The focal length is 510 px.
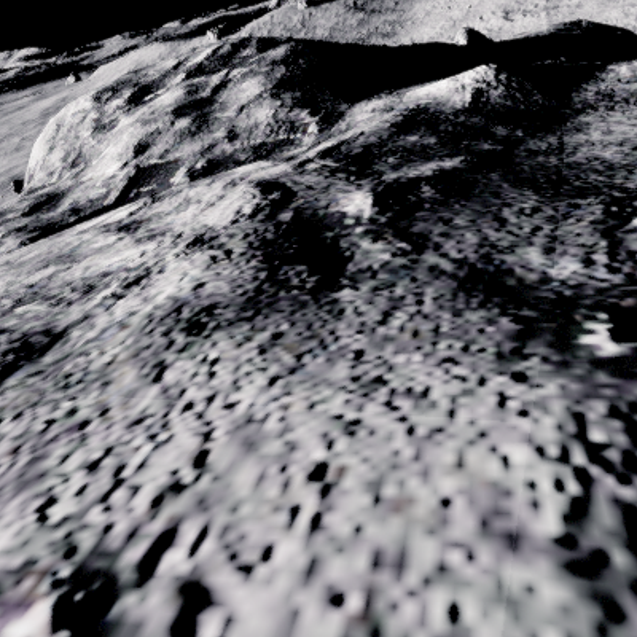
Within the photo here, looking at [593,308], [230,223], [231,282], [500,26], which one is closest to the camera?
[593,308]

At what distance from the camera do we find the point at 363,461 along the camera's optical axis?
31.7 inches

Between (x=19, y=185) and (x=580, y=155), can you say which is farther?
(x=19, y=185)

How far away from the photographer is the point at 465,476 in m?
0.72

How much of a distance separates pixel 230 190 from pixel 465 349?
180 cm

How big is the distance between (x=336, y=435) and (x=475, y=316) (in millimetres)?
463

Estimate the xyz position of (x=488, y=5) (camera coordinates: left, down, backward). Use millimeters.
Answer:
(-22523, -41596, -61850)

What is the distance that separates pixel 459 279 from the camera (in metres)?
1.31

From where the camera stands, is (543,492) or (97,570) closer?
(543,492)

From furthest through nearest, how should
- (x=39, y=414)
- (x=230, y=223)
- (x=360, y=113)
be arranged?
(x=360, y=113) → (x=230, y=223) → (x=39, y=414)

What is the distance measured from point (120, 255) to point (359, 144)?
1.33 metres

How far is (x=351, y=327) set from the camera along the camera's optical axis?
121 cm

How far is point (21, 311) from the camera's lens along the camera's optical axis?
186 centimetres

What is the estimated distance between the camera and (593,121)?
250cm

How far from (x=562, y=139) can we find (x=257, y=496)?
229cm

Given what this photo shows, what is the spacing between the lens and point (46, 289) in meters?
2.07

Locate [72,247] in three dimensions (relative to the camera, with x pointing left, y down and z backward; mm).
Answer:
(1153, -351, -2553)

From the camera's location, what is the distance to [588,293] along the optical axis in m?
1.11

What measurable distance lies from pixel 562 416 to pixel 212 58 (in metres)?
6.35

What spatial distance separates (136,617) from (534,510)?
51 centimetres

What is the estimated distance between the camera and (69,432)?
44.3 inches

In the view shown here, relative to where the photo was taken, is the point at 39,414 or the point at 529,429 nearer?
the point at 529,429

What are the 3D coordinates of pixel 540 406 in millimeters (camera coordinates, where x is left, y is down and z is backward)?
(-358, 140, -798)
